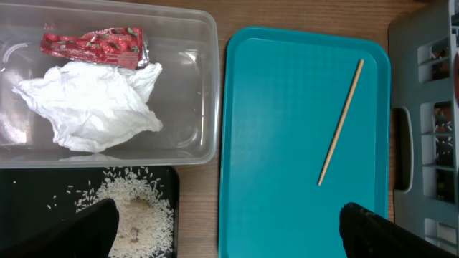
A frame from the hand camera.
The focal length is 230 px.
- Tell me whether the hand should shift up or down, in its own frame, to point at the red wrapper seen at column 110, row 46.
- up
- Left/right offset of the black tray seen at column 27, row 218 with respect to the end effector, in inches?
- left 11.5in
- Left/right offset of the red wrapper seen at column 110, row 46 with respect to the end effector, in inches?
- left 6.5in
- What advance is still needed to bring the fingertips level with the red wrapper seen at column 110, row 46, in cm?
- around 26.7cm
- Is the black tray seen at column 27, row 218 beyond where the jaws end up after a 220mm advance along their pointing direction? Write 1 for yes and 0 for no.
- 0
